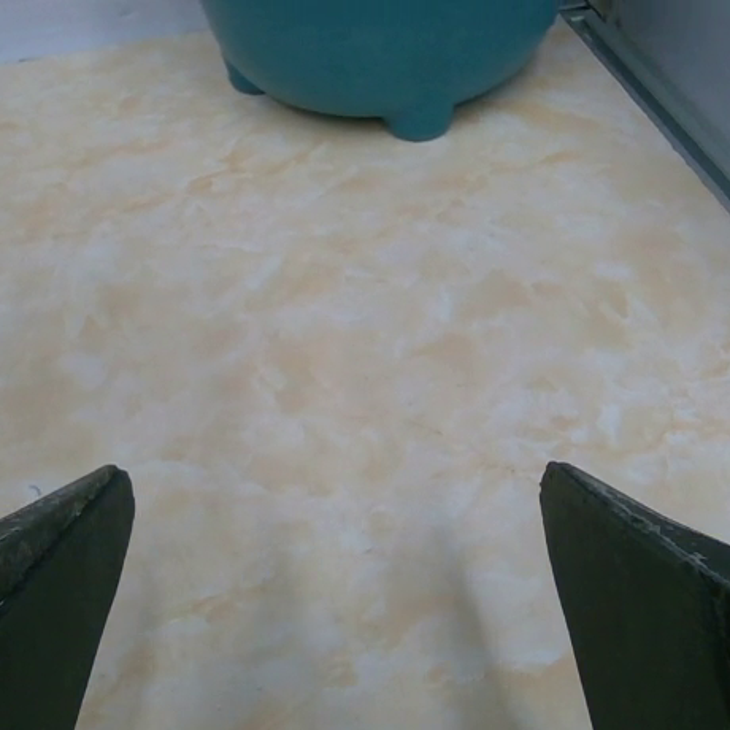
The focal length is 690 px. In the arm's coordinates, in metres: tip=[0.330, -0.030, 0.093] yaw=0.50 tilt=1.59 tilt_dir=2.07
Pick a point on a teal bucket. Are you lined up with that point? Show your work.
Teal bucket: pixel (391, 59)
Spot straight below the gripper: (364, 627)
Gap right in the picture ~ 0.020 m
Gap up in the picture ~ 0.253 m
Picture right, in the arm's axes = (cos(yaw), sin(yaw)) = (cos(0.50), sin(0.50)) = (0.878, 0.479)
Picture up, in the arm's axes = (-sin(yaw), cos(yaw)) = (-0.479, 0.878)
Move = gap right * picture right + gap up * picture up = 0.020 * (0.878, 0.479) + 0.253 * (-0.479, 0.878) = (-0.104, 0.232) m
New position = tip + move = (0.330, -0.030) + (-0.104, 0.232) = (0.226, 0.202) m
Distance to move = sqrt((-0.104)**2 + 0.232**2) = 0.254 m
Lined up (within 0.02 m)? 0.254 >= 0.02, so no
